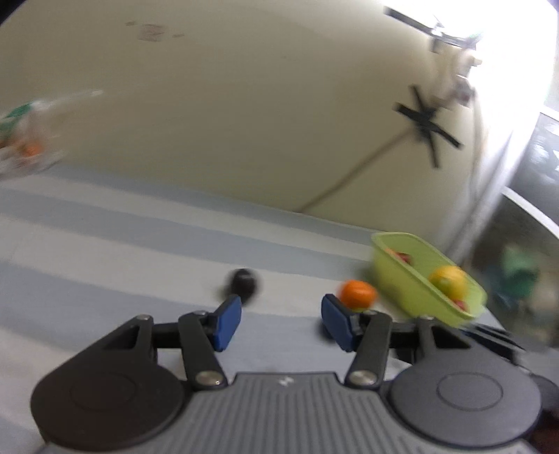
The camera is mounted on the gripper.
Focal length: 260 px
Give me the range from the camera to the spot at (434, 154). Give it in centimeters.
Estimated at 48.9 cm.
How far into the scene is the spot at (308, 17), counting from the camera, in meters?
0.279 m from the camera.
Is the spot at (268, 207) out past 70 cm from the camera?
no
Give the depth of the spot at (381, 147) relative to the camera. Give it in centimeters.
It's 44.6 cm away.
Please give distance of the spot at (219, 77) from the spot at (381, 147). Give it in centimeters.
Approximately 31.1 cm.
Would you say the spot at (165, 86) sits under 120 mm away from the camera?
no
